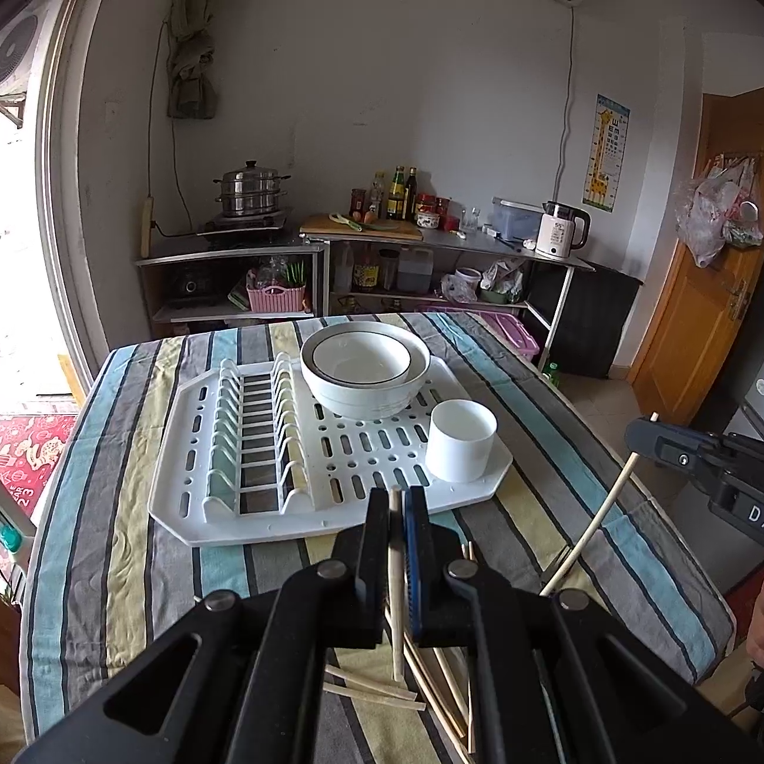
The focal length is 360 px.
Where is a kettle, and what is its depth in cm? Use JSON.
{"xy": [558, 224], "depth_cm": 119.4}
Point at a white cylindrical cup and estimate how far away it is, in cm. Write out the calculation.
Position in the image: (463, 428)
Edge pixels: (455, 482), (466, 399)
Span in pixels = √((466 − 455)² + (482 − 399)²) = 84 px
Physical span ≈ 8.9 cm
Distance from the camera = focal length × physical span / span in pixels = 360 × 8.9 / 84 = 38.1 cm
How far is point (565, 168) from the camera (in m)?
1.415
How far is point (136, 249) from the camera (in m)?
0.982
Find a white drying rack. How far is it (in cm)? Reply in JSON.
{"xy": [238, 422], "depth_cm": 41.2}
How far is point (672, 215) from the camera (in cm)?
134.5
